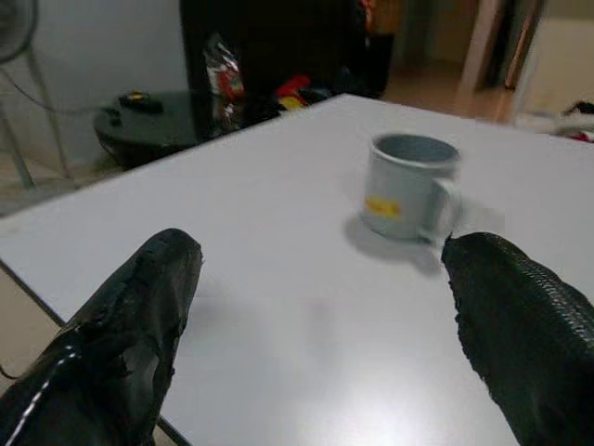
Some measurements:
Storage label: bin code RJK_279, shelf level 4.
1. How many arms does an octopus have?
An octopus has eight arms.
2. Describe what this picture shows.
A pale grey mug sits on a white table between two black gripper fingers, with a dark round table and some clutter in the background.
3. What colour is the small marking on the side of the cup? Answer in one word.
Yellow
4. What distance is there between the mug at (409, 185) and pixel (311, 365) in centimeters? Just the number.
15.7
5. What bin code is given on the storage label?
Bin code RJK_279
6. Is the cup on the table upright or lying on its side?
The cup is standing upright.
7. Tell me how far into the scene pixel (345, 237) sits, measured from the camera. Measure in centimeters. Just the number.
33.3
